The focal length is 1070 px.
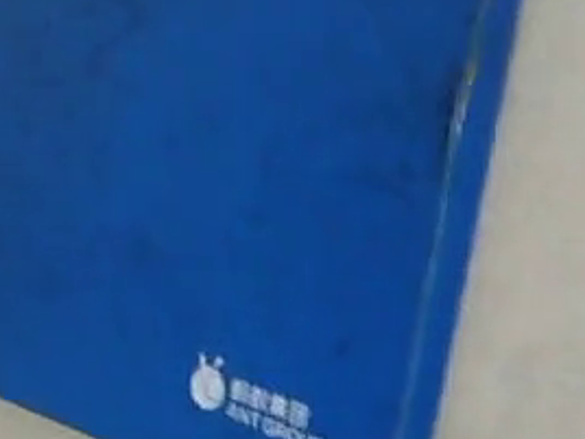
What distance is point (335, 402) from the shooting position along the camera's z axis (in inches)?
8.93

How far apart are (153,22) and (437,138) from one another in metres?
0.082

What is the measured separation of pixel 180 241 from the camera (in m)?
0.253

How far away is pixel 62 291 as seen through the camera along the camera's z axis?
0.903ft

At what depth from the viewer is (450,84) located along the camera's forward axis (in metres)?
0.214

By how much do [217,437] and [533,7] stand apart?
116mm

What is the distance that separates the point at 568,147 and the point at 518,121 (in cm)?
1.2

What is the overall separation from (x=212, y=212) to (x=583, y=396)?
92mm

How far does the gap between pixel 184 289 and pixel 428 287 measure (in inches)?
2.52

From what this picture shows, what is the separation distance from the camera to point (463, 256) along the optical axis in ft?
0.725

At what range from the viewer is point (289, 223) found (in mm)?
235

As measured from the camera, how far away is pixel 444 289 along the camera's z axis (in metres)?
0.219

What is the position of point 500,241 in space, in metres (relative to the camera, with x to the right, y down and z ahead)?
(0.043, 0.005, 0.220)

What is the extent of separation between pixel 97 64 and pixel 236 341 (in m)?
0.080

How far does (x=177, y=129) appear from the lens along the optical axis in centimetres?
25.4

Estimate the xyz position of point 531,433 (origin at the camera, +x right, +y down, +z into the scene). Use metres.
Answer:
(0.048, 0.043, 0.214)

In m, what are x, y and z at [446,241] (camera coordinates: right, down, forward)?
(0.031, 0.004, 0.217)

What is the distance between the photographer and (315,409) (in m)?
0.230
